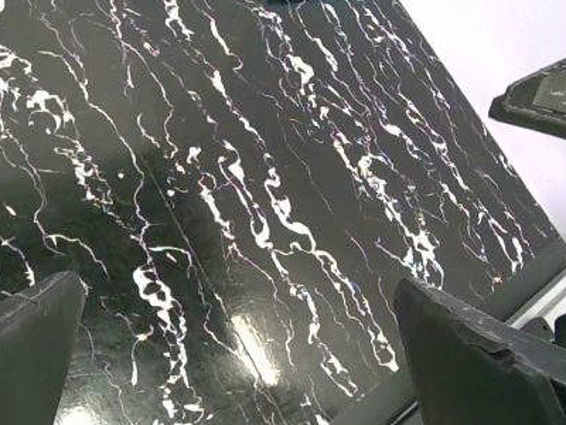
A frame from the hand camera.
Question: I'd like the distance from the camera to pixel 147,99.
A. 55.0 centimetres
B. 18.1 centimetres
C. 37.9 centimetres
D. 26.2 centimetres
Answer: A.

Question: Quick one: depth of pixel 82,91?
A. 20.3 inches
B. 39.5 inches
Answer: A.

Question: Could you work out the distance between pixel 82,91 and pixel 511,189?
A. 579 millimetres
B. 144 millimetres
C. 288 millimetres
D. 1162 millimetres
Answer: A.

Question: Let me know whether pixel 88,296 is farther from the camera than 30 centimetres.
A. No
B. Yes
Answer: B.

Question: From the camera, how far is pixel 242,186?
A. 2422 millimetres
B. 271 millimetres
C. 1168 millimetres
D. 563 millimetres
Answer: D.

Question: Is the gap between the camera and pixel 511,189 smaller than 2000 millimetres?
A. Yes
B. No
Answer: A.

